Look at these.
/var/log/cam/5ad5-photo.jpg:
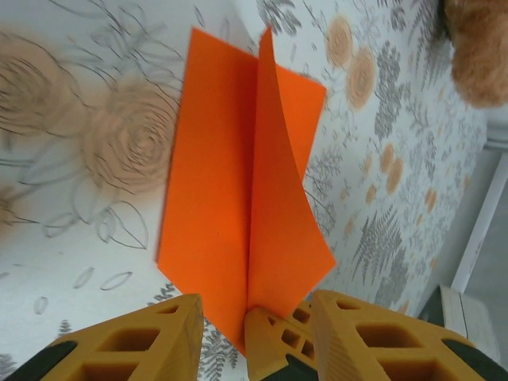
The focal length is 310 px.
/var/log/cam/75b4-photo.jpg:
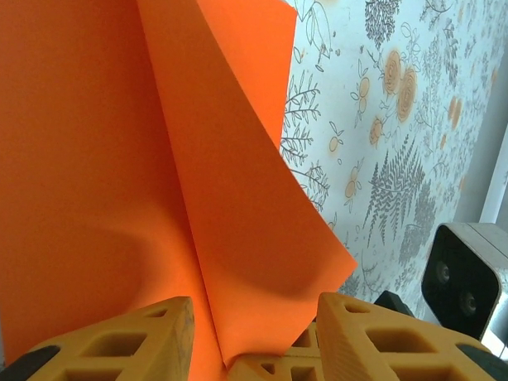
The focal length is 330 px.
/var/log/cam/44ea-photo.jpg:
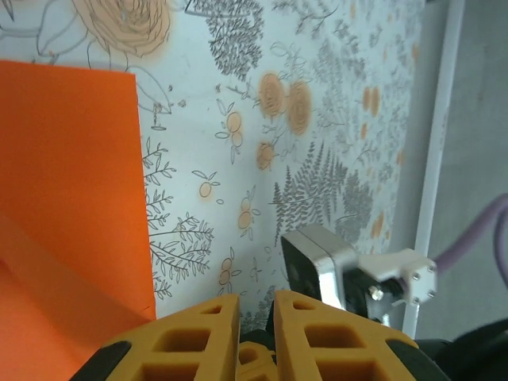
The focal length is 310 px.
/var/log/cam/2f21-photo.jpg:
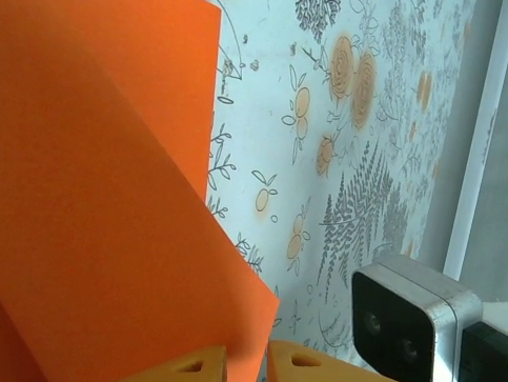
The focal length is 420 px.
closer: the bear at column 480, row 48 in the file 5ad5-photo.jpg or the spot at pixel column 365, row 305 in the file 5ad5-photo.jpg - The spot at pixel column 365, row 305 in the file 5ad5-photo.jpg.
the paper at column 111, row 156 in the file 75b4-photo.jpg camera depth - 81 mm.
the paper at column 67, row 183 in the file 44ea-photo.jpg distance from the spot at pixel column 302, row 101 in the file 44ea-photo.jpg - 181 mm.
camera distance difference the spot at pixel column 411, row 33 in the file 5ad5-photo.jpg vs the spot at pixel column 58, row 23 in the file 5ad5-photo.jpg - 175 mm.
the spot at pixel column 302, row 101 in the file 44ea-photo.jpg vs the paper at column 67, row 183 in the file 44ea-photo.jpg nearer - The paper at column 67, row 183 in the file 44ea-photo.jpg.
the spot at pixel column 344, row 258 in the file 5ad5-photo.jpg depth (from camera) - 295 mm.
